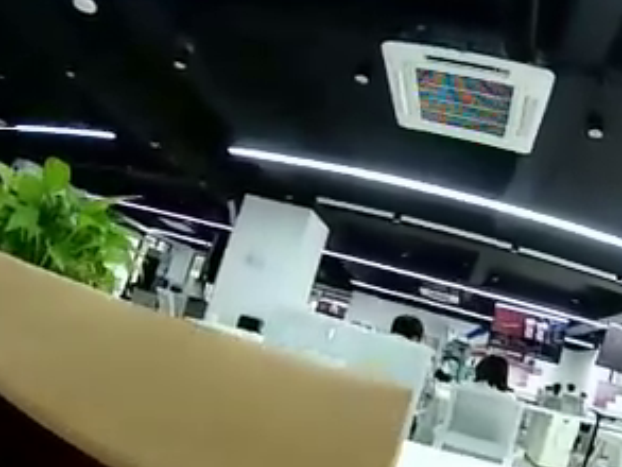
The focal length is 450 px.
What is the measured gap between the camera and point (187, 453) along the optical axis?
0.076 m

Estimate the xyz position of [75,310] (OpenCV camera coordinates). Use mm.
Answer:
(-65, 19, 109)

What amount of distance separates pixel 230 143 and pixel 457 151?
7.594ft

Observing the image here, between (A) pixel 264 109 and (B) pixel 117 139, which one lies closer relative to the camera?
(A) pixel 264 109

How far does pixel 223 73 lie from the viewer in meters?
3.405

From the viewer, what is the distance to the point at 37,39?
3.325 m

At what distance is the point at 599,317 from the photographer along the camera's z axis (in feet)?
14.800

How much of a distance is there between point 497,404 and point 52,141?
18.903 feet

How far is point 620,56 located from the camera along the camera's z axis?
194.3cm

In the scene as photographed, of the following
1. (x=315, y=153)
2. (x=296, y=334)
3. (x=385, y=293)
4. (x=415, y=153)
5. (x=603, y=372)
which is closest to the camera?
(x=296, y=334)

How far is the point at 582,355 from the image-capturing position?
4394 mm

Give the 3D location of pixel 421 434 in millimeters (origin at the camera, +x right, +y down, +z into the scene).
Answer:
(691, 1273, 2578)

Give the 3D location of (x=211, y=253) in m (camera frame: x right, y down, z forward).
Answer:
(-1.157, 0.216, 5.103)

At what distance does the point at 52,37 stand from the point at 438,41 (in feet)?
10.835

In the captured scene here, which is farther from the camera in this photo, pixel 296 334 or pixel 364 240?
pixel 364 240

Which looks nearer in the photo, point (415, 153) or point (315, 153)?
point (415, 153)

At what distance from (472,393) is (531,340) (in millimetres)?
995

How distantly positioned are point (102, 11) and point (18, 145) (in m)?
3.485

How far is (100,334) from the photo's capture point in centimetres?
10.1

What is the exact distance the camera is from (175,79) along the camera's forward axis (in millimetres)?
3651

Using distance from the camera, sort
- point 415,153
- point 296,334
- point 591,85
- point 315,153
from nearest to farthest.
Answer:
point 296,334
point 591,85
point 415,153
point 315,153

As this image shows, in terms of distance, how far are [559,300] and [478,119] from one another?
3011 mm

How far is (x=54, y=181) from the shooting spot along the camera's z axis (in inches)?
27.29
